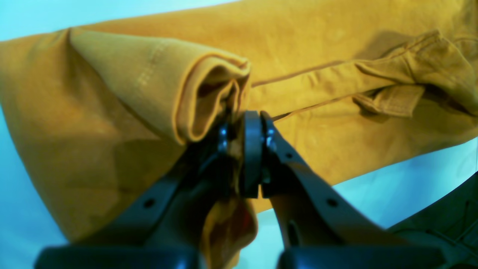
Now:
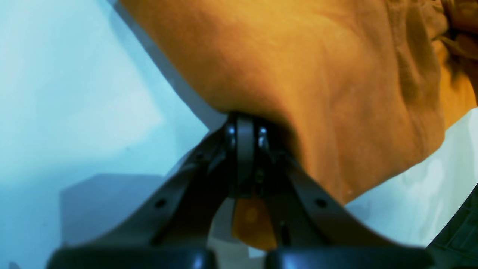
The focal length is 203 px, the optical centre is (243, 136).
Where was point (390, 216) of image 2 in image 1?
hidden
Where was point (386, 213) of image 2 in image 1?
hidden
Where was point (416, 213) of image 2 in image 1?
[365, 204]
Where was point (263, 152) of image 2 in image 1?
on the gripper
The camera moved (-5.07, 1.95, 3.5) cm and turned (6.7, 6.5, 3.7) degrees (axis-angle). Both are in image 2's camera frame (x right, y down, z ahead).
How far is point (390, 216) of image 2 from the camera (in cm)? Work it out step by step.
Same point in image 1: hidden, so can't triangulate
Depth by eye ≈ 18.0 cm
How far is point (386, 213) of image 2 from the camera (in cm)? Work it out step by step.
Same point in image 1: hidden, so can't triangulate
Depth by eye ≈ 17.9 cm
